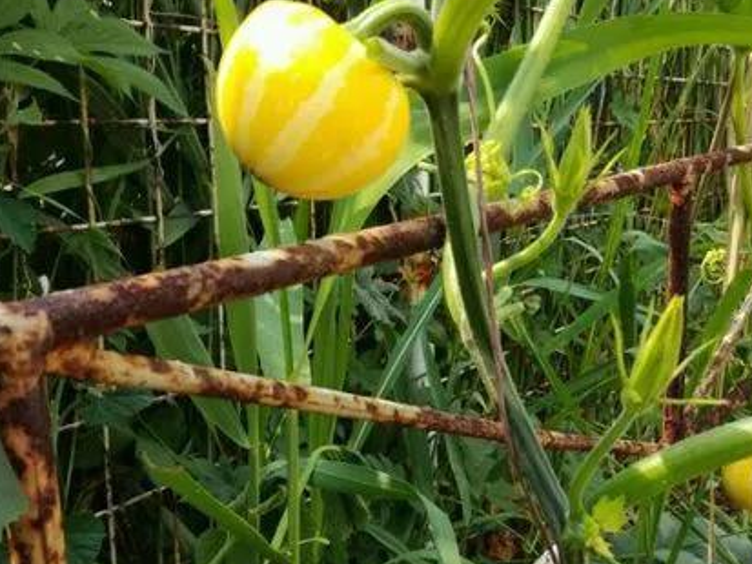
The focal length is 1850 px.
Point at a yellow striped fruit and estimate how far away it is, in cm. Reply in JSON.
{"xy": [308, 102], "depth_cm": 82.5}
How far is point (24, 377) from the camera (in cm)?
75.5
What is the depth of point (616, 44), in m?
1.107
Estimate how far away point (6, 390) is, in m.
0.753
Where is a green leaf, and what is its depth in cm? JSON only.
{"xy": [676, 35], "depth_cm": 104.1}
